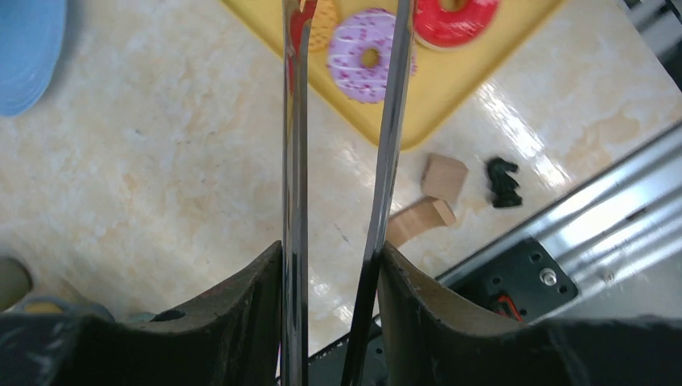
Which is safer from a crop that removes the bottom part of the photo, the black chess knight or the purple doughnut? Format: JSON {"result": "the purple doughnut"}
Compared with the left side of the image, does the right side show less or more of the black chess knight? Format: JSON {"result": "more"}
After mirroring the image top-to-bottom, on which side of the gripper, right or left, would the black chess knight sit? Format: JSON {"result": "right"}
